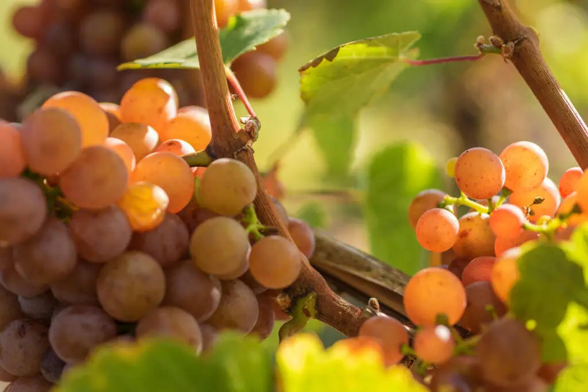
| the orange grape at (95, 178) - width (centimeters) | 1.4 |
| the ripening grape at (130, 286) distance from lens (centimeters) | 18.8 |
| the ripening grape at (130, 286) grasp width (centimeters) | 1.5 |
